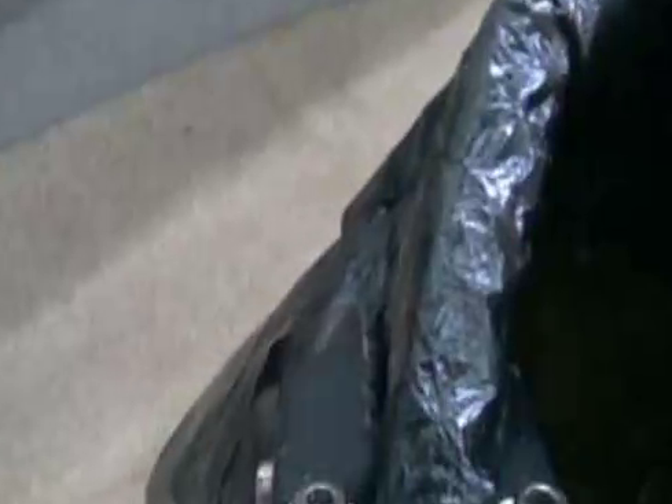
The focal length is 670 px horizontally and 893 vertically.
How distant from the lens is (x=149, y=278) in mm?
516

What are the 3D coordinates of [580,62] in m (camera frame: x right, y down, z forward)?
(0.046, -0.027, 0.130)

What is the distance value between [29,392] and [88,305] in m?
0.065

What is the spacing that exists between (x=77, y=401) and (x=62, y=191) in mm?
143

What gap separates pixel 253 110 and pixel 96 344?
8.79 inches

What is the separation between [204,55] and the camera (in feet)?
2.044

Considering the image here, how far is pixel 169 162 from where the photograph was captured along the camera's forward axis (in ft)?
1.879

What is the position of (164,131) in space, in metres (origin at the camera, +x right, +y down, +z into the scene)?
(-0.148, -0.077, 0.587)

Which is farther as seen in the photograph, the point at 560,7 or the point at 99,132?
the point at 99,132

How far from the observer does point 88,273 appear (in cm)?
50.7

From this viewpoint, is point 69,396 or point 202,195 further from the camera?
point 202,195

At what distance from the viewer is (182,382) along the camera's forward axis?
48.1 centimetres

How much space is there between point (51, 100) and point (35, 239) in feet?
0.284

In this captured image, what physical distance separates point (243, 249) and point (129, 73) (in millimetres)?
153

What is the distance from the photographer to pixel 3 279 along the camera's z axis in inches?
19.26

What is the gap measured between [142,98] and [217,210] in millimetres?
109

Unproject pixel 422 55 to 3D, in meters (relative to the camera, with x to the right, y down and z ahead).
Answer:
(0.088, -0.149, 0.705)

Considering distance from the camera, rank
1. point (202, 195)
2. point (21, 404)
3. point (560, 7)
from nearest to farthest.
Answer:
point (560, 7), point (21, 404), point (202, 195)

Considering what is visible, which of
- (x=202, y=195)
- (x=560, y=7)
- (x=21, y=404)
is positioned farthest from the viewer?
(x=202, y=195)

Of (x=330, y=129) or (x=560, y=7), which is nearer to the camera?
(x=560, y=7)

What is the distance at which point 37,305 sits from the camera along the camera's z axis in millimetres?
486

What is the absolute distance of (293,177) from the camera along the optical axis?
594mm

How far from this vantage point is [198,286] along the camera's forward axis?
52.2cm
